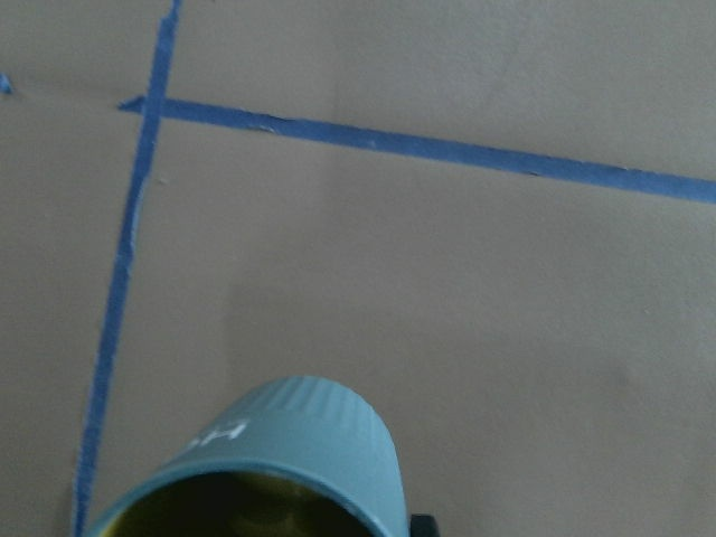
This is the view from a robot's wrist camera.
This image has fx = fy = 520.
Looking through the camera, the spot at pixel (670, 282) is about 0.239 m away.
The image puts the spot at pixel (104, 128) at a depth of 0.268 m.
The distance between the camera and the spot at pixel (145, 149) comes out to 0.265 m.
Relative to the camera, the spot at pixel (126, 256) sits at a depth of 0.264 m.
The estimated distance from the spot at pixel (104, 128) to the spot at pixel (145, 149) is 0.026 m.
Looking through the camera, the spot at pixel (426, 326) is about 0.248 m away.
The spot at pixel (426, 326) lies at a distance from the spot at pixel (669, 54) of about 0.172 m.
